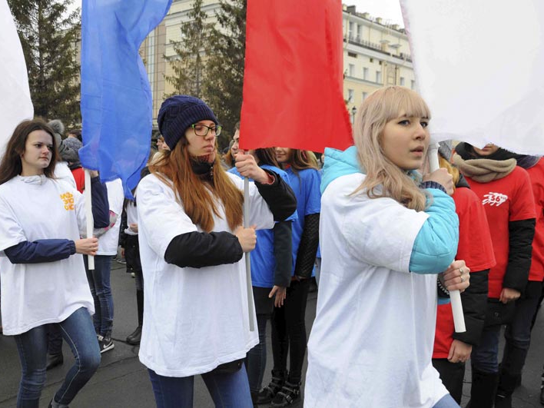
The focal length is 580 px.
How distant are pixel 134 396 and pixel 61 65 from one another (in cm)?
2284

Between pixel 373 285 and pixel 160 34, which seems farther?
pixel 160 34

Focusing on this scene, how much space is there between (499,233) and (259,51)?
82.3 inches

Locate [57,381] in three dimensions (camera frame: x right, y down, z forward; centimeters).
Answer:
(-187, 155, 502)

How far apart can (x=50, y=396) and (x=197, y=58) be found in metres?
26.9

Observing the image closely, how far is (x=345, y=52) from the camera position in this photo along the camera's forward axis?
68.3m

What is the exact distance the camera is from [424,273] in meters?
2.05

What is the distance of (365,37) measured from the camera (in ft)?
248

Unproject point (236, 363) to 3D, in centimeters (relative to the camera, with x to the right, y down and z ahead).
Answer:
(-18, 79, 286)

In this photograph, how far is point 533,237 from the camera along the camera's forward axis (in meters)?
3.97

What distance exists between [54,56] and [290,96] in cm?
2486

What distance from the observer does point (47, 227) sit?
377 cm

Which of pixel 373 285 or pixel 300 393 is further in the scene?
pixel 300 393

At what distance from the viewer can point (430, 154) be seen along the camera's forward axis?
2384mm

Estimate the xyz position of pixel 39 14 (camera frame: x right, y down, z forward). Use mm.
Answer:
(-9946, -8121, 24625)

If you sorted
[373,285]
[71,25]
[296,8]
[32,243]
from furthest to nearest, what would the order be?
[71,25] → [32,243] → [296,8] → [373,285]

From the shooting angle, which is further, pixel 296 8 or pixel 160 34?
pixel 160 34

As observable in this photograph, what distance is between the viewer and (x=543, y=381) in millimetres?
4696

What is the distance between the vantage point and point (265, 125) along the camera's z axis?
9.15 ft

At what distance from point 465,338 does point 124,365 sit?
3.52m

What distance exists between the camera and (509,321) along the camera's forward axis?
156 inches

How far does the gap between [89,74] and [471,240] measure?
250 centimetres

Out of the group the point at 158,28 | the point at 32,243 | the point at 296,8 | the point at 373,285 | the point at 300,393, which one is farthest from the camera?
the point at 158,28
